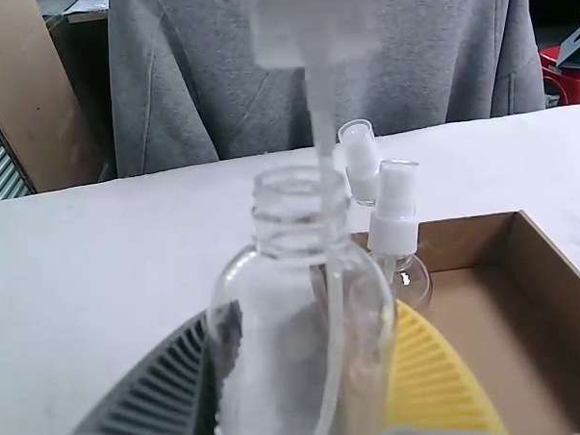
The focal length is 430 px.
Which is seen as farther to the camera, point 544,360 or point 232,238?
point 232,238

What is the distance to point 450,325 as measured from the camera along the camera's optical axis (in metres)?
0.308

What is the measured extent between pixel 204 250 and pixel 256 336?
268 mm

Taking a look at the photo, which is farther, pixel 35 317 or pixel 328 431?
pixel 35 317

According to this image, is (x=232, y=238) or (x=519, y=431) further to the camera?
(x=232, y=238)

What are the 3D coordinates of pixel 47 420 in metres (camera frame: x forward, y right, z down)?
(0.279, -0.154, 0.129)

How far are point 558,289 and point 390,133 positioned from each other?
32.1cm

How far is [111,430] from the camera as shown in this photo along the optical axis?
9.8 centimetres

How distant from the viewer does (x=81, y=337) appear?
32.8cm

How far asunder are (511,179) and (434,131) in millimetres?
134

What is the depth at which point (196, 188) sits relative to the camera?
0.459 m

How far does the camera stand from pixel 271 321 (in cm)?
12.0

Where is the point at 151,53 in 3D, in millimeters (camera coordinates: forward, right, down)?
(481, -152, -180)

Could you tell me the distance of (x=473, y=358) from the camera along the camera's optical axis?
28.6cm

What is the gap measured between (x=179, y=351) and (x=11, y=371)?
263 millimetres

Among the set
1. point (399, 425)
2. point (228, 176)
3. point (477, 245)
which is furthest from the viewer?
point (228, 176)

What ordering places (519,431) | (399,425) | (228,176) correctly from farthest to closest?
(228,176) → (519,431) → (399,425)

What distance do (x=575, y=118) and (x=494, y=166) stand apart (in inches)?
6.53

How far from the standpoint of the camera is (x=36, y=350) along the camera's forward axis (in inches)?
12.77

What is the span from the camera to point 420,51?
1.658 feet

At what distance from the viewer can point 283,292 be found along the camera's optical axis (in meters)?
0.120

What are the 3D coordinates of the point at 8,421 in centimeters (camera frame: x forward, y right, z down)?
(28.3, -18.3, 13.2)
